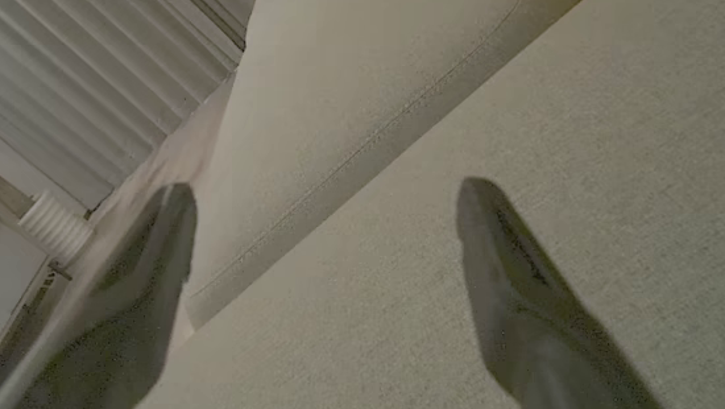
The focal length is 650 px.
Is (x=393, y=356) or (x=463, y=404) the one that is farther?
(x=393, y=356)

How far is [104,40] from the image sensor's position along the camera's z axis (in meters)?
3.710

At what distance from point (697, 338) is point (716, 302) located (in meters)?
0.013

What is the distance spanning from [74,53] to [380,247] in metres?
3.885

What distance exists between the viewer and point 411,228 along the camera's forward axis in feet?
1.238

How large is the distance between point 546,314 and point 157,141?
165.27 inches

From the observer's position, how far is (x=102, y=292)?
83 millimetres

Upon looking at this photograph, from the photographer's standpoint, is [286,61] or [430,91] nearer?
[430,91]

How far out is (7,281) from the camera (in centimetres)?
287.3

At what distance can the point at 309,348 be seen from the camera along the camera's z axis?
0.375 m

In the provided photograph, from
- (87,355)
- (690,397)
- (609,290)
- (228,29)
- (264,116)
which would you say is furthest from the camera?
(228,29)

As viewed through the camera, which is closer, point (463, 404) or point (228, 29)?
point (463, 404)

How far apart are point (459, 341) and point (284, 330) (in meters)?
0.158

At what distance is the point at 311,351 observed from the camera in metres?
0.370

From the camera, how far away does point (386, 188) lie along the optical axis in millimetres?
451

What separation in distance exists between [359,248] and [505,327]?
1.070 feet

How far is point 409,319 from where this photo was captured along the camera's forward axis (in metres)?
0.321

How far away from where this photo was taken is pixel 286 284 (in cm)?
46.5

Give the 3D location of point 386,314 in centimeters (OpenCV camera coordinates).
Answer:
(1.2, 5.6, 33.7)

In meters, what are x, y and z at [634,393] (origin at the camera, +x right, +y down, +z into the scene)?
(0.029, 0.020, 0.074)

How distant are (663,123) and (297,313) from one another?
239 mm

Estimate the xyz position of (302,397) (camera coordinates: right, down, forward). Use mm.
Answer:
(-32, 100, 346)

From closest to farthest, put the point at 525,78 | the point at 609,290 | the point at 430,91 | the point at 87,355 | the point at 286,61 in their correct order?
the point at 87,355
the point at 609,290
the point at 525,78
the point at 430,91
the point at 286,61
